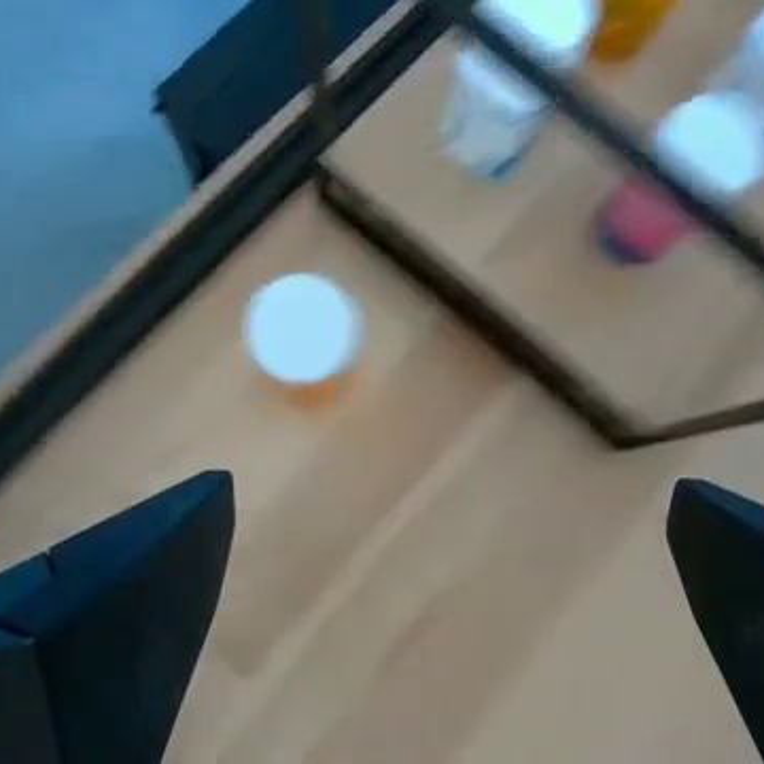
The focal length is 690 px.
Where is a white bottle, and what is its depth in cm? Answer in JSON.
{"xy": [497, 107], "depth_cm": 26.3}
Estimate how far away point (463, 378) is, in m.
0.348
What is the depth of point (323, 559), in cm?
32.6
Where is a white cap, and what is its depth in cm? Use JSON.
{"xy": [304, 319], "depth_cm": 27.8}
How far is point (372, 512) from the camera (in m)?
0.332
